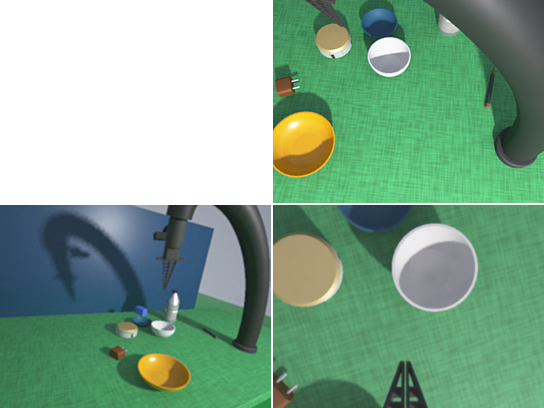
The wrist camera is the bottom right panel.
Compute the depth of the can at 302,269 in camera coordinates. 31.8 cm.
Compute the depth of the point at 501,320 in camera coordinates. 38.5 cm.
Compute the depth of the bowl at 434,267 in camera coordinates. 36.5 cm.
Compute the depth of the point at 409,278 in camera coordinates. 36.1 cm.
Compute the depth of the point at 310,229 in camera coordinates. 34.9 cm.
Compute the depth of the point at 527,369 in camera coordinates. 39.5 cm.
